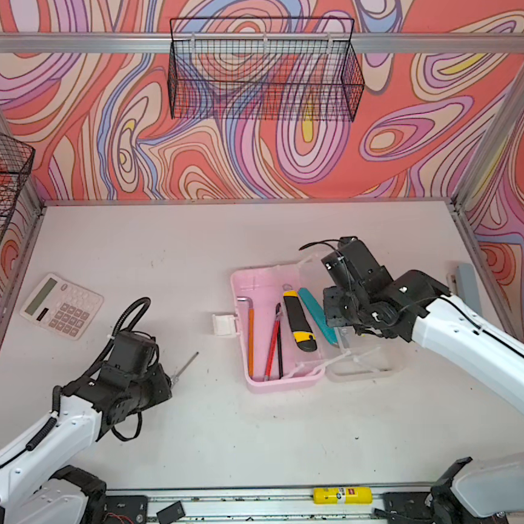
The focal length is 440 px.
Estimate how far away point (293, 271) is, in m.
0.997
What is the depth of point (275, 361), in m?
0.931
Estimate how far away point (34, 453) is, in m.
0.496
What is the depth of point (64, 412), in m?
0.567
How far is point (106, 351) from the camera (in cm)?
70.0
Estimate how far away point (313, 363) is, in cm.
84.1
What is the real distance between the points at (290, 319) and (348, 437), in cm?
24.3
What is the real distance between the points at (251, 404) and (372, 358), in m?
0.276
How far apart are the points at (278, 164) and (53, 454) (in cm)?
89.0
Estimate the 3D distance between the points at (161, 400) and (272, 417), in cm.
23.0
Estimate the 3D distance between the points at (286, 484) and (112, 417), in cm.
36.2
